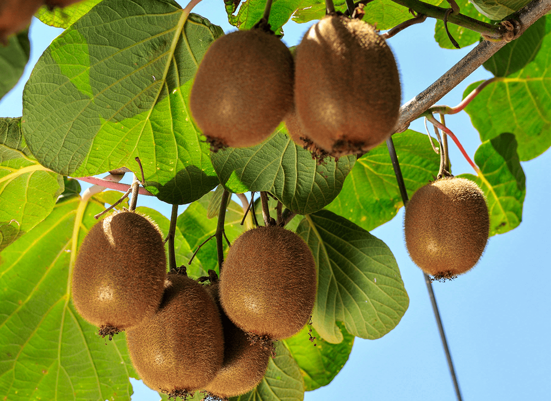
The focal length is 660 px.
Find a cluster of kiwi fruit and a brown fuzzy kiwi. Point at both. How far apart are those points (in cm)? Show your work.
Cluster of kiwi fruit: pixel (299, 88), depth: about 29.7 cm
Brown fuzzy kiwi: pixel (346, 86), depth: about 28.7 cm
Gap across the image: about 2.0 cm
Depth gap = 29.7 - 28.7 = 1.0 cm
Distance = sqrt(gap across the image^2 + depth gap^2) = sqrt(2.0^2 + 1.0^2) = 2.2 cm
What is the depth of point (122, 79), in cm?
44.1
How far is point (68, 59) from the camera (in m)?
0.438
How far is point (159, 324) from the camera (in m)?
0.422
